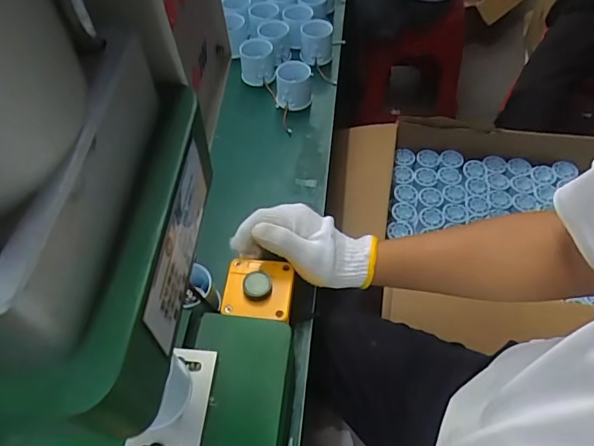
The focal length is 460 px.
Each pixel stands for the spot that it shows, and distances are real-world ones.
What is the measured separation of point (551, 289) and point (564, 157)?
79.4cm

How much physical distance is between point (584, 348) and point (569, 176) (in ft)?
3.12

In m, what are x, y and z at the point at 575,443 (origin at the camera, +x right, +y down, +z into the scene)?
(0.179, 0.142, 0.296)

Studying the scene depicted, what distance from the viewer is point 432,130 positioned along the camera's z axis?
1116 millimetres

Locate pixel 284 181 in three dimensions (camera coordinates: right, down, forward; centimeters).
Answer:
(-1.7, -5.8, 63.2)

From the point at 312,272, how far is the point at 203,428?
0.578ft

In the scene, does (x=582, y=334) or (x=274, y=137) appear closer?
(x=582, y=334)

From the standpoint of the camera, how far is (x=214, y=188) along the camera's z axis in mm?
634

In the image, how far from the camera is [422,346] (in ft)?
2.26

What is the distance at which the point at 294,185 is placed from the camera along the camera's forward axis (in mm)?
623

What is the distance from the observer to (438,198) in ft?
3.53

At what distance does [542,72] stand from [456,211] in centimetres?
43.6

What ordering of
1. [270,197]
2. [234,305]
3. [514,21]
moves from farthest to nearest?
[514,21]
[270,197]
[234,305]

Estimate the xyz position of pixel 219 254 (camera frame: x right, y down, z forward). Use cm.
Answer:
(-11.2, 4.5, 66.8)

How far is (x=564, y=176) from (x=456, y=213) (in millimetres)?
294

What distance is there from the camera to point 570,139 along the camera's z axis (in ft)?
3.47

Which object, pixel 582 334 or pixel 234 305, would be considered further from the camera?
pixel 234 305

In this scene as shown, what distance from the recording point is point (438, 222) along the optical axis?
1.05 m

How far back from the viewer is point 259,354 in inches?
16.45

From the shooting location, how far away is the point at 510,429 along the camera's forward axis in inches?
14.82

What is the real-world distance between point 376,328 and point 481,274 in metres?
0.26

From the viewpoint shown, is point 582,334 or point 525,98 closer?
point 582,334

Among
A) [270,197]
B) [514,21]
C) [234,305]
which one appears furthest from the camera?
[514,21]
